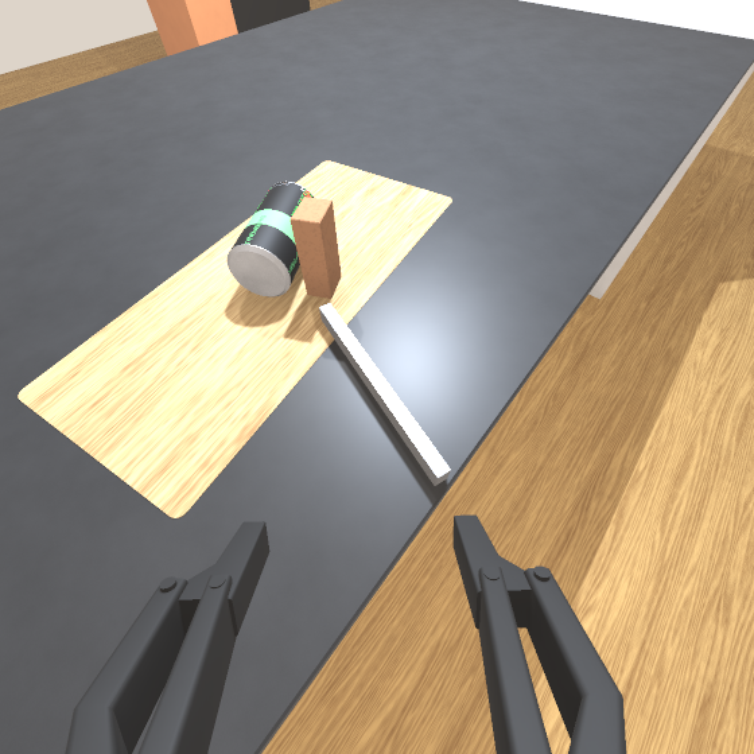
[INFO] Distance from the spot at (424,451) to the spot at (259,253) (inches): 9.4
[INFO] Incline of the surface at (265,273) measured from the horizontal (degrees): 90
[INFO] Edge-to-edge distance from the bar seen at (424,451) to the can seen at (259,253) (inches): 1.7
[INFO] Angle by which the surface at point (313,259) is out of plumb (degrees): 0
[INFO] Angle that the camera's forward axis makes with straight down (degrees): 34
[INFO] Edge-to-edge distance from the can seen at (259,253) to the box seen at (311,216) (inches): 0.4
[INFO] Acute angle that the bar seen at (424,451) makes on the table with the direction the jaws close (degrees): 61
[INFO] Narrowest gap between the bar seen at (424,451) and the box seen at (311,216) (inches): 1.0
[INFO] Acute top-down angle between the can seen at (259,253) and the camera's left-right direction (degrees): 79
